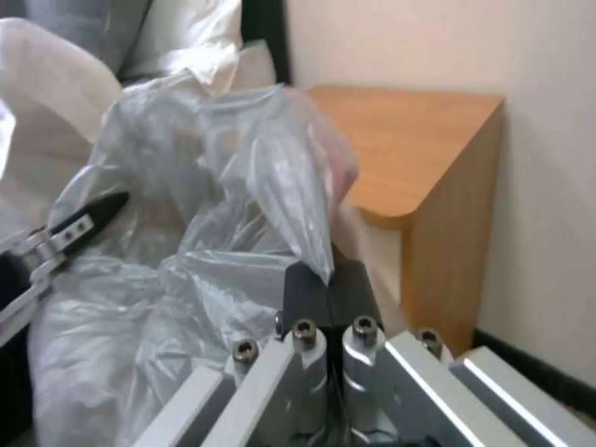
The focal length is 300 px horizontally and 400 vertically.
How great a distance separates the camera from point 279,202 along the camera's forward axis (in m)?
0.14

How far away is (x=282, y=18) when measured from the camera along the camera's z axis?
0.72 m

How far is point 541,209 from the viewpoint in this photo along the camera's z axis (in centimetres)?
50.1

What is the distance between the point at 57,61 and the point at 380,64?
1.732 ft

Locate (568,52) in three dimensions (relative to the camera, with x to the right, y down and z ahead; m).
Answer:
(0.376, -0.181, 0.413)

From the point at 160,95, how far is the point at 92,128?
23.1cm

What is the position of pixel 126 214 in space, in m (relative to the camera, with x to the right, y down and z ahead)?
(-0.145, -0.007, 0.252)

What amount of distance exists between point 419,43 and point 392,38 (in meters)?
0.06

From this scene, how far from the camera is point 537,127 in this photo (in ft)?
1.53

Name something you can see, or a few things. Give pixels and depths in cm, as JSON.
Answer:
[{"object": "bag", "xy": [279, 187], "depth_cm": 14.6}]

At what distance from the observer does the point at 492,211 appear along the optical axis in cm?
55.7

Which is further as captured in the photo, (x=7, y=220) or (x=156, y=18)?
(x=156, y=18)

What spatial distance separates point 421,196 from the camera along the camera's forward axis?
0.30m

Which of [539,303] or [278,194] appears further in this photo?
[539,303]

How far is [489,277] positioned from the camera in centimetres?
60.8

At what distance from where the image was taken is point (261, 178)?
0.15 meters

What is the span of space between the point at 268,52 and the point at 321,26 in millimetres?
139

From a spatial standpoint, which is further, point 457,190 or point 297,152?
point 457,190
